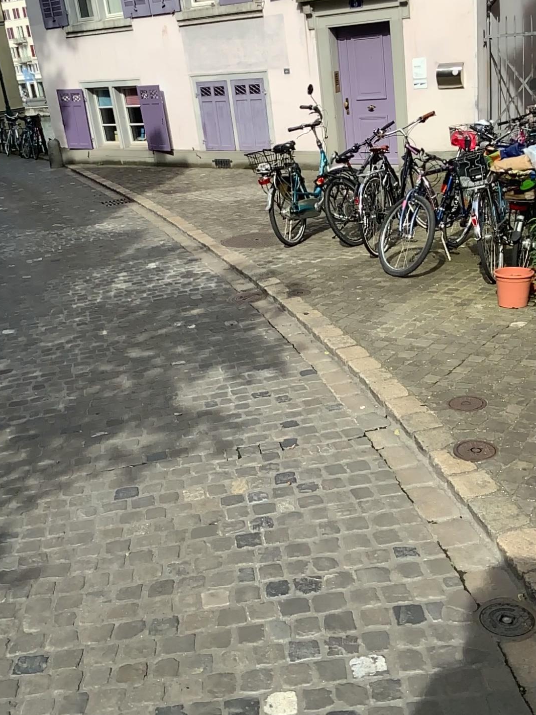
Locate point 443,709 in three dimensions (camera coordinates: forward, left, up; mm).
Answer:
(2113, -453, -906)

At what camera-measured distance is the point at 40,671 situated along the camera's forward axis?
2.41 metres

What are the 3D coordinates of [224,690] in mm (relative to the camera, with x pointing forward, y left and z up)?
(2257, 117, -910)

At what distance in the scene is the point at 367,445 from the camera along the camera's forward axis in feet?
11.9

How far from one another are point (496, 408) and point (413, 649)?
1658 millimetres

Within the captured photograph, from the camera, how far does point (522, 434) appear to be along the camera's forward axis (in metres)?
3.46

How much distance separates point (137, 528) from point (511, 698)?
5.01ft

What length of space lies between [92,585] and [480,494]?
1452 millimetres

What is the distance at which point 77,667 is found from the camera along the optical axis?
2.41 m

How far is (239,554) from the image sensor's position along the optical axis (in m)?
2.89

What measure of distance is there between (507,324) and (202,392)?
1.87 metres

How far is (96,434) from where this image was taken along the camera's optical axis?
4.03m

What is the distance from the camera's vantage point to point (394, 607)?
2.53m

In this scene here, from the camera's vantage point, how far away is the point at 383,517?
3051mm

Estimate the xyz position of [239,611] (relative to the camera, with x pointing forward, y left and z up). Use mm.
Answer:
(2585, 88, -798)

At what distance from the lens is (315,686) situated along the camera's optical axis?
7.34 feet
